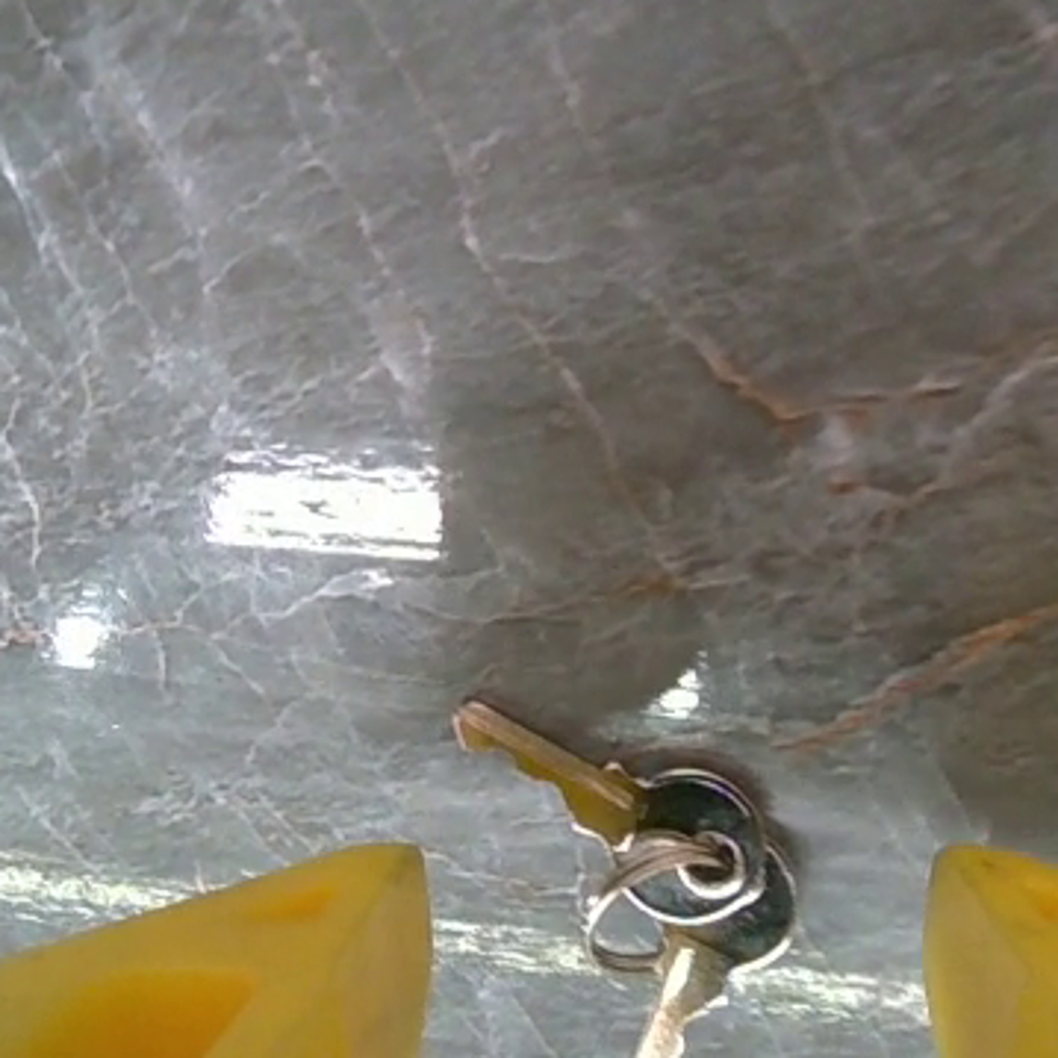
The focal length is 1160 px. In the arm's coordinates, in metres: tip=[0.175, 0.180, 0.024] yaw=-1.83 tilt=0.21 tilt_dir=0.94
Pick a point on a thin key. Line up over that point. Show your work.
Thin key: at (599, 797)
Where the gripper would land: (701, 820)
Offset right in the image ≈ -0.009 m
Offset up in the image ≈ 0.001 m
Image right, in the arm's axes = (cos(yaw), sin(yaw)) = (cos(-1.83), sin(-1.83)) = (-0.256, -0.967)
Image up, in the arm's axes = (-sin(yaw), cos(yaw)) = (0.967, -0.256)
Move = offset right * image right + offset up * image up = -0.009 * (-0.256, -0.967) + 0.001 * (0.967, -0.256) = (0.003, 0.008) m
Goal = tip + move = (0.175, 0.180) + (0.003, 0.008) = (0.178, 0.188) m
Length of the move = sqrt(0.003^2 + 0.008^2) = 0.009 m
Lined up before the move (within 0.02 m)? 0.009 < 0.02, so yes
